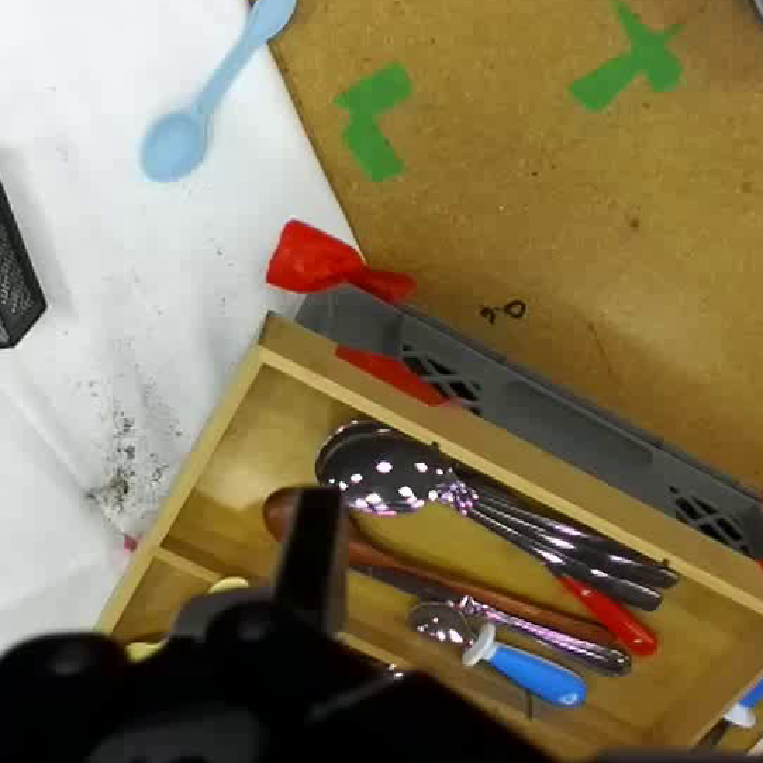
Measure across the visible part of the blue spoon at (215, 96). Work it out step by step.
True size ≈ 14.6 cm
Edge pixels: (148, 177), (296, 0)
Size in the image = √((296 - 148)² + (177 - 0)²) = 231 px
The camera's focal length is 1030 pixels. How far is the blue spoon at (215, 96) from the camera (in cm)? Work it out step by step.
Depth = focal length × true size / size in the image = 1030 × 14.6 / 231 = 65.1 cm
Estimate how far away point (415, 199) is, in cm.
65.7
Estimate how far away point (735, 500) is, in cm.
68.4
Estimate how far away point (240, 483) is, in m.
0.627
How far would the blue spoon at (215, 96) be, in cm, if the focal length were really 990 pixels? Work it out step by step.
Depth = focal length × true size / size in the image = 990 × 14.6 / 231 = 62.6 cm
